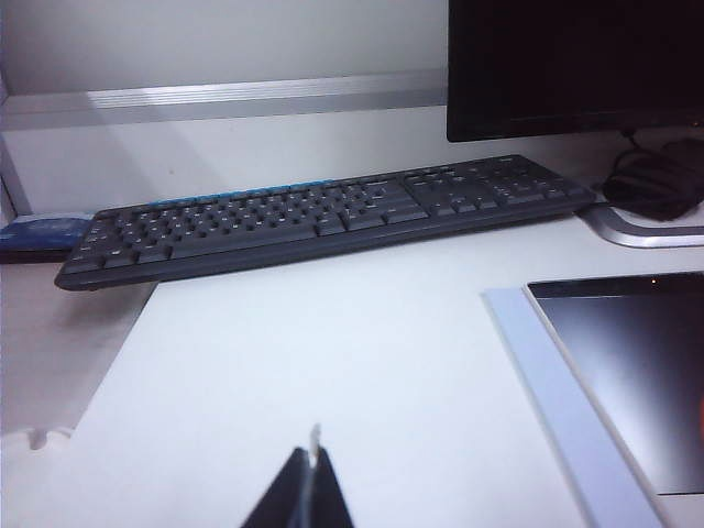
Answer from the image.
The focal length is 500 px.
Q1. Find the distance between the black keyboard @ (331, 215) and the camera. In millimeters, please.
A1. 422 mm

Q2. Find the distance between the surface at (166, 403) and the camera. In millimeters, please.
A2. 268 mm

Q3. Find the distance between the surface at (25, 158) and the camera. In millimeters, please.
A3. 563 mm

Q4. Find the distance between the surface at (238, 495) and the camera. In millimeters, please.
A4. 216 mm

Q5. Find the distance between the surface at (370, 105) and the camera. In millimeters, please.
A5. 553 mm

